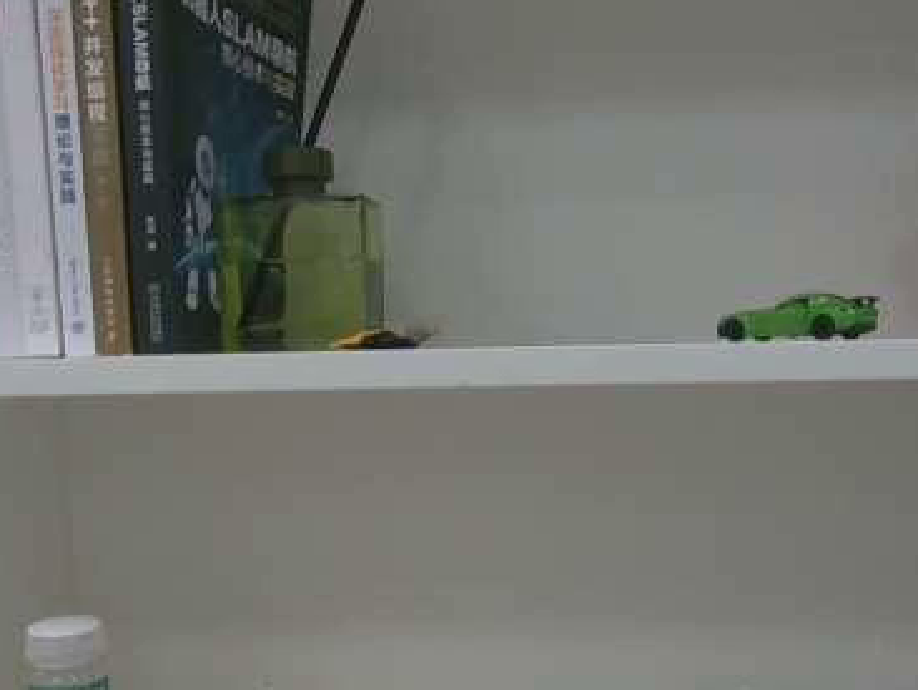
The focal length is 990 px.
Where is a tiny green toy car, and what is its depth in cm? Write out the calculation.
Location: (823, 317)
Endpoints: (726, 317), (879, 317)
Apparent span = 879 - 726 = 153 px
Physical span ≈ 7.6 cm
Depth = focal length × physical span / apparent span = 990 × 7.6 / 153 = 49.2 cm
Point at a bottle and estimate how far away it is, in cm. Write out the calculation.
Location: (299, 262)
Endpoints: (224, 251), (380, 247)
Apparent span = √((380 - 224)² + (251 - 247)²) = 156 px
Physical span ≈ 9.1 cm
Depth = focal length × physical span / apparent span = 990 × 9.1 / 156 = 57.8 cm
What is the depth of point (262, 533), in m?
0.722
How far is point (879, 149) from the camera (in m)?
0.651
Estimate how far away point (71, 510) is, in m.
0.730
